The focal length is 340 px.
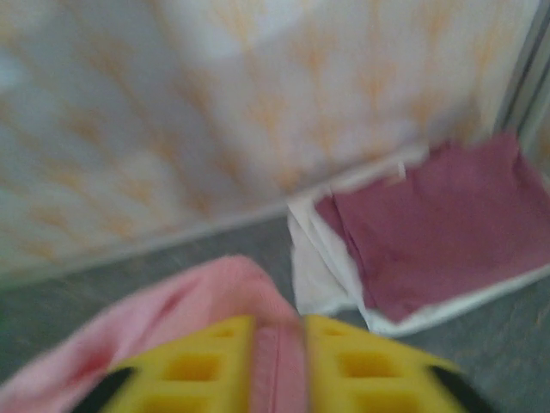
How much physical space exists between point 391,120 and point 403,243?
179mm

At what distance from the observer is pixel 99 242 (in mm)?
557

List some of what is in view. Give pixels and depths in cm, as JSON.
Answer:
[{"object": "folded maroon t-shirt", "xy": [438, 224], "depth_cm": 40.4}]

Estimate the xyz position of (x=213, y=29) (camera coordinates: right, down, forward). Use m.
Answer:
(-0.066, -0.177, 0.339)

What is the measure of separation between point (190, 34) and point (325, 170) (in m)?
0.273

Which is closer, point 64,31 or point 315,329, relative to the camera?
point 315,329

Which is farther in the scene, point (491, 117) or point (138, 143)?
point (491, 117)

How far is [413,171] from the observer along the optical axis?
45.8cm

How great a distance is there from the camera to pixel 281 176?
51.6cm

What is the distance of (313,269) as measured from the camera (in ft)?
1.441

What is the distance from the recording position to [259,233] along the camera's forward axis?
0.508 metres

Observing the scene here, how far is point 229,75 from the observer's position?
379mm

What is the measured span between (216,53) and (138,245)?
1.106 feet

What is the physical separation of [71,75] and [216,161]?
19.4 cm

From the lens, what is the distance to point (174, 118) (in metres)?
0.408

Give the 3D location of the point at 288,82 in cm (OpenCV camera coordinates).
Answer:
(1.2, -14.4, 39.8)

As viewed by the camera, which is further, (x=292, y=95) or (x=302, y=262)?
(x=302, y=262)

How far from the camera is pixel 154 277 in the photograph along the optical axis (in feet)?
1.648
